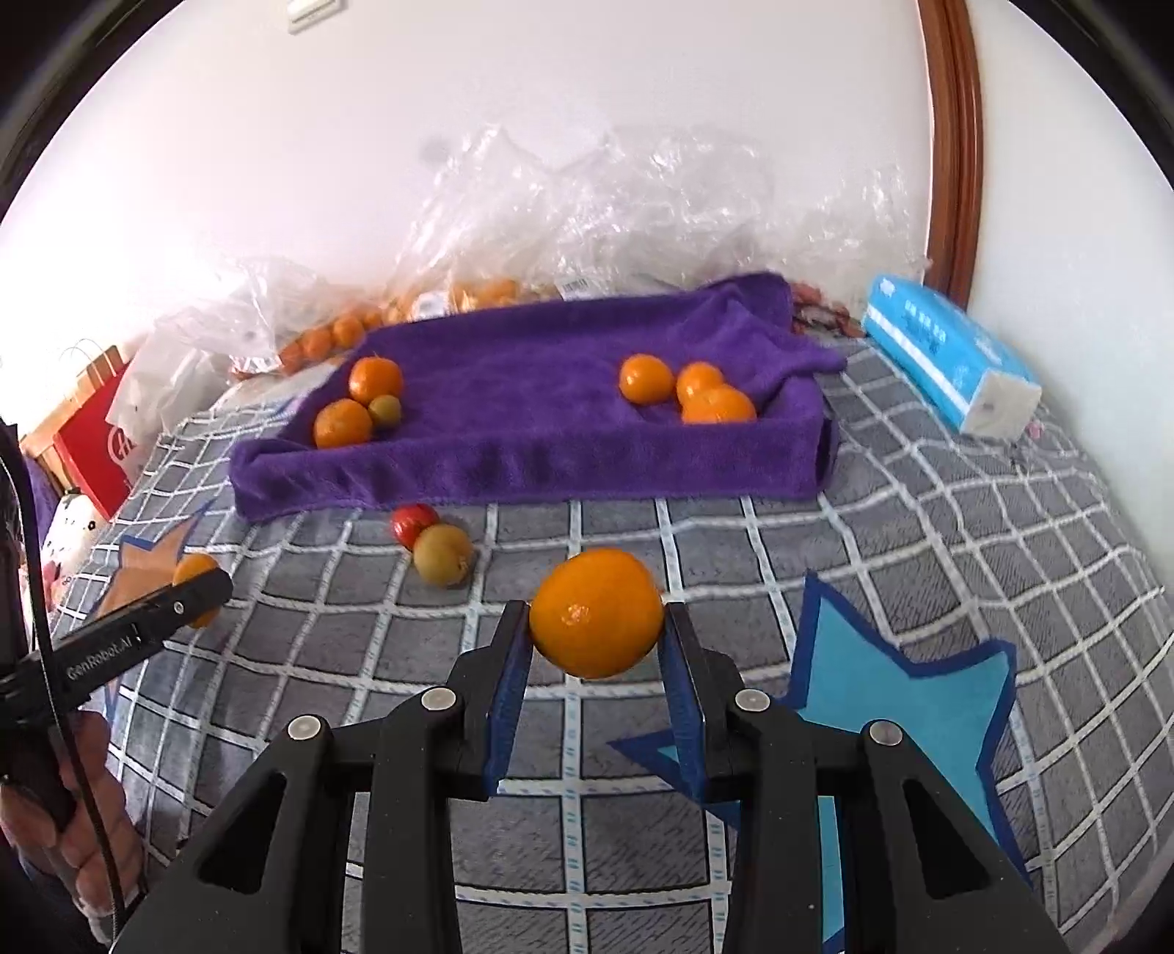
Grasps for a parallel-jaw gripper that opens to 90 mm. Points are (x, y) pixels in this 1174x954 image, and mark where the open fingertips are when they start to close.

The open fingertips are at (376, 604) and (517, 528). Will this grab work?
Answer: Yes

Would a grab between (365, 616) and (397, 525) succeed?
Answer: No

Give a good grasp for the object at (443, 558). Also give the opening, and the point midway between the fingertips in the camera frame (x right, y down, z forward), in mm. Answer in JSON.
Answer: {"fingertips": [[398, 586], [496, 544]], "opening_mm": 49, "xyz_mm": [-66, 29, 194]}

